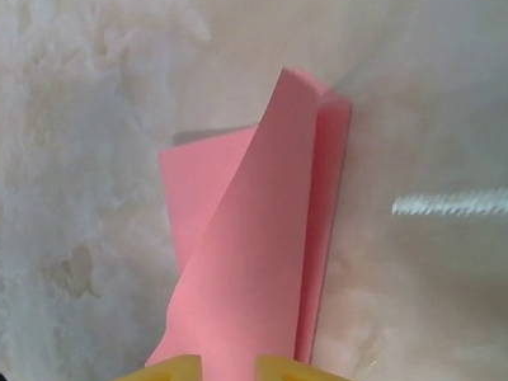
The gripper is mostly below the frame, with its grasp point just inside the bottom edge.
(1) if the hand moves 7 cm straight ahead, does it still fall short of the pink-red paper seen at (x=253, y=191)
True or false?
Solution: false
